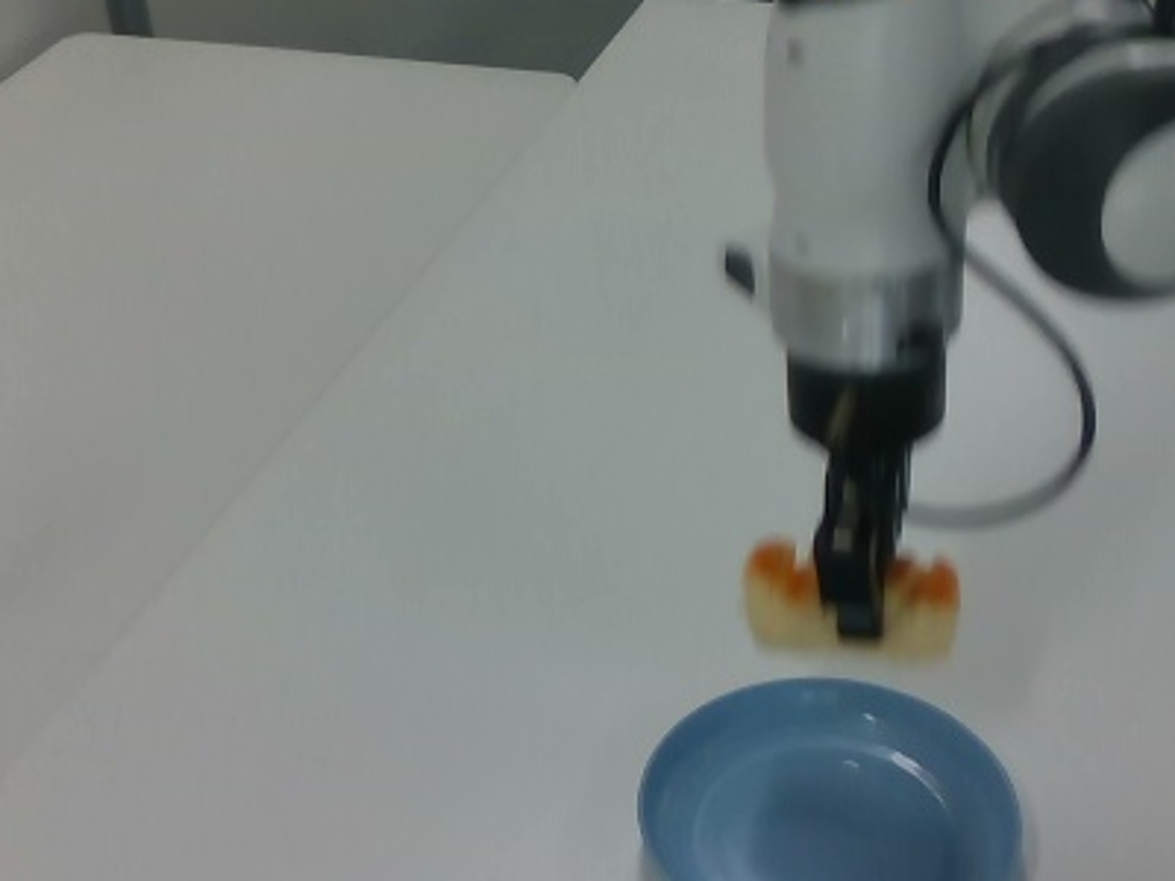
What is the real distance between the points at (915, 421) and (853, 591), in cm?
8.9
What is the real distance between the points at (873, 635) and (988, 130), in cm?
28.1
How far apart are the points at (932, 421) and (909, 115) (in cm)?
16.3
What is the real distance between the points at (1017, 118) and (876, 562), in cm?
24.8
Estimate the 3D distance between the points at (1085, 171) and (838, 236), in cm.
12.3
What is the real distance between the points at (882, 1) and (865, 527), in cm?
26.2
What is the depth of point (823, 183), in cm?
75.5
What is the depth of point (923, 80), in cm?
72.7
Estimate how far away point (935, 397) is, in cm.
83.1
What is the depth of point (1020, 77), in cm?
72.4
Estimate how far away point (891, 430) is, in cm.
82.5
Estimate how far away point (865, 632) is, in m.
0.90
